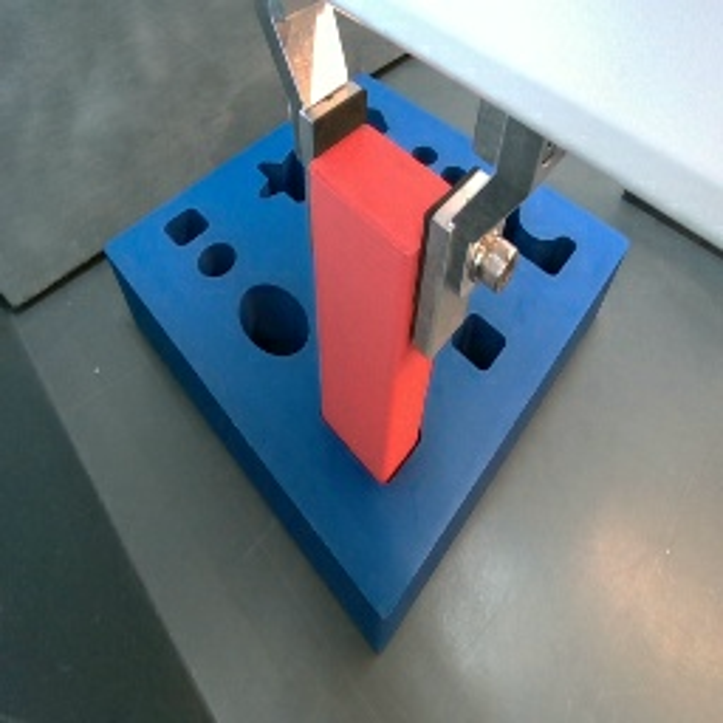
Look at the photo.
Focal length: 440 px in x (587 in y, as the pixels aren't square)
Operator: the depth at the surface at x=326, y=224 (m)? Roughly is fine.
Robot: 0.14 metres
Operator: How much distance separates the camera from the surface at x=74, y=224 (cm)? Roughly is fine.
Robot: 32 centimetres
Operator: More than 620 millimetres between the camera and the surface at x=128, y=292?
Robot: No
